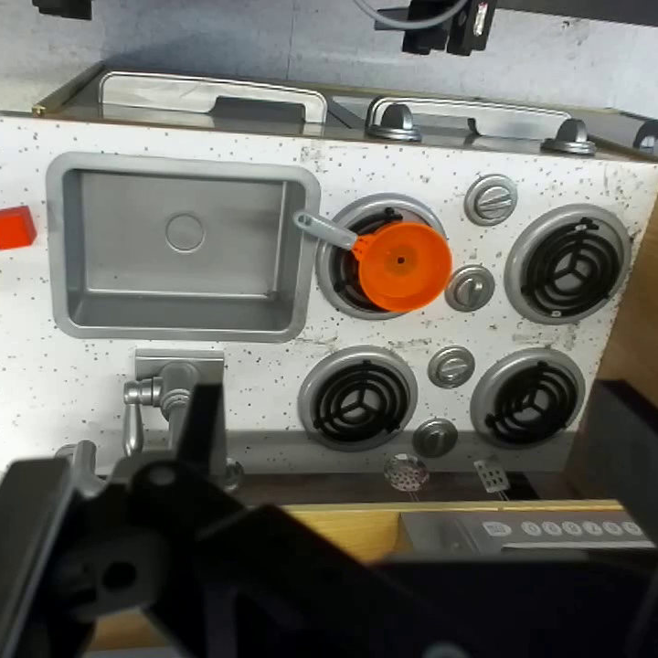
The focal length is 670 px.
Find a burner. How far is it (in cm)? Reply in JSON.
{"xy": [358, 391], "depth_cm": 72.8}
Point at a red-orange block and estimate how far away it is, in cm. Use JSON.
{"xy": [14, 229], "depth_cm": 58.3}
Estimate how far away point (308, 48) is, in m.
1.092
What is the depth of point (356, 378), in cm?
72.1
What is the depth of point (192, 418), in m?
0.135
